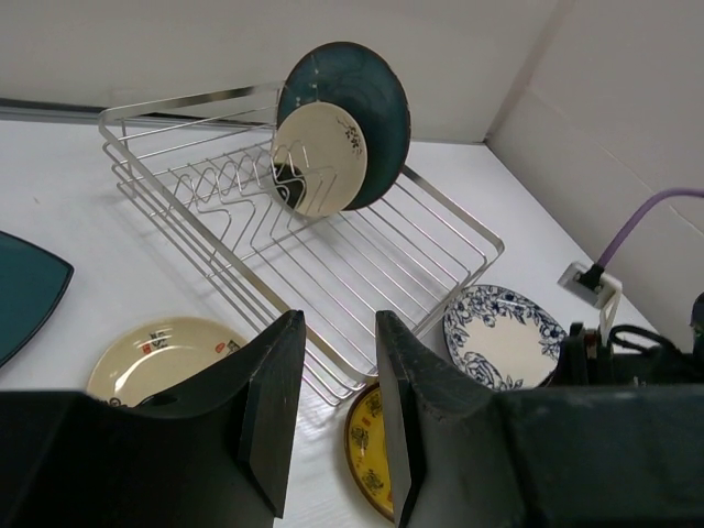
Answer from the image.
If I'm looking through this camera, how far away is the point at column 228, row 30? Roughly is fine. ~24 inches.
If I'm looking through this camera, how far away is the point at column 240, row 329? Roughly is fine. ~18 inches.
If I'm looking through this camera, how far away is the point at column 347, row 448? Roughly is fine. ~16 inches.
If I'm looking through this camera, how far away is the point at column 56, row 165? Roughly is fine. ~21 inches.
If I'm looking through this camera, how far away is the point at column 659, row 316? Roughly is fine. ~30 inches.
If I'm looking through this camera, how far away is the point at column 380, row 43? Roughly is fine. ~29 inches.
Distance from camera to the point at column 211, row 504: does it exceed 4 inches? Write 1 for yes and 0 for no. 0
